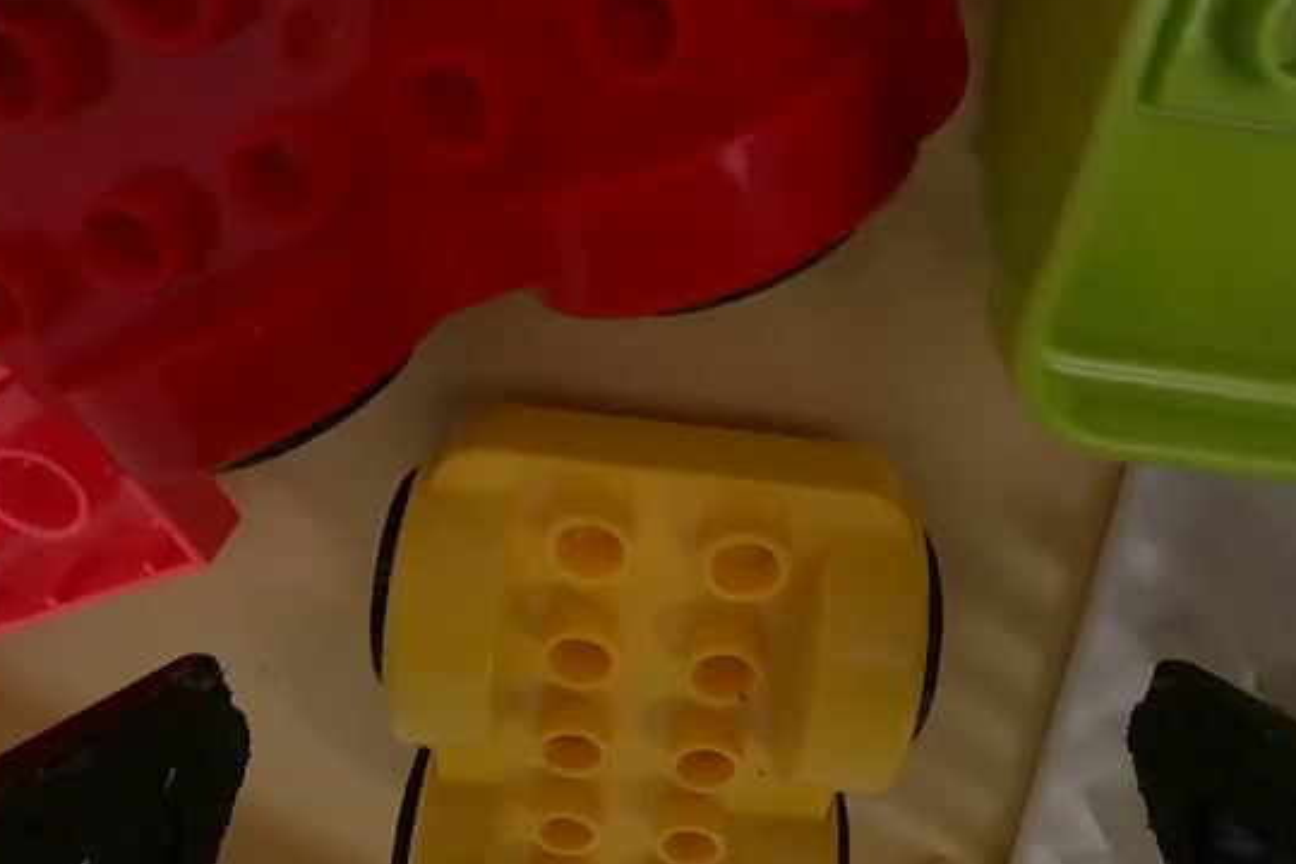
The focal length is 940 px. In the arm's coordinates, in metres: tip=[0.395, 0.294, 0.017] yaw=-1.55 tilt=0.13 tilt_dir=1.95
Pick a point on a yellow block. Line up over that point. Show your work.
Yellow block: pixel (661, 627)
Going straight down, the gripper lands at: (691, 660)
Error right in the image ≈ -0.003 m
Error up in the image ≈ 0.003 m
Image right, in the arm's axes = (cos(yaw), sin(yaw)) = (cos(-1.55), sin(-1.55)) = (0.021, -1.000)
Image up, in the arm's axes = (-sin(yaw), cos(yaw)) = (1.000, 0.021)
Move = error right × image right + error up × image up = -0.003 × (0.021, -1.000) + 0.003 × (1.000, 0.021) = (0.003, 0.003) m
Target = tip + move = (0.395, 0.294) + (0.003, 0.003) = (0.398, 0.297) m
Distance to move = √(0.003² + 0.003²) = 0.004 m
Lined up to begin with (within 0.02 m)? 0.004 < 0.02, so yes
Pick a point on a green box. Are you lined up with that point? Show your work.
Green box: pixel (1203, 135)
Going straight down, the gripper lands at: (691, 660)
Error right in the image ≈ 0.040 m
Error up in the image ≈ 0.057 m
Image right, in the arm's axes = (cos(yaw), sin(yaw)) = (cos(-1.55), sin(-1.55)) = (0.021, -1.000)
Image up, in the arm's axes = (-sin(yaw), cos(yaw)) = (1.000, 0.021)
Move = error right × image right + error up × image up = 0.040 × (0.021, -1.000) + 0.057 × (1.000, 0.021) = (0.058, -0.039) m
Target = tip + move = (0.395, 0.294) + (0.058, -0.039) = (0.453, 0.255) m
Distance to move = √(0.058² + (-0.039)²) = 0.070 m
Lined up (within 0.02 m)? 0.070 ≥ 0.02, so no
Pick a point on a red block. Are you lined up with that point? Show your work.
Red block: pixel (20, 526)
Going straight down, the gripper lands at: (691, 660)
Error right in the image ≈ -0.079 m
Error up in the image ≈ 0.009 m
Image right, in the arm's axes = (cos(yaw), sin(yaw)) = (cos(-1.55), sin(-1.55)) = (0.021, -1.000)
Image up, in the arm's axes = (-sin(yaw), cos(yaw)) = (1.000, 0.021)
Move = error right × image right + error up × image up = -0.079 × (0.021, -1.000) + 0.009 × (1.000, 0.021) = (0.007, 0.079) m
Target = tip + move = (0.395, 0.294) + (0.007, 0.079) = (0.402, 0.373) m
Distance to move = √(0.007² + 0.079²) = 0.079 m
Lined up (within 0.02 m)? 0.079 ≥ 0.02, so no
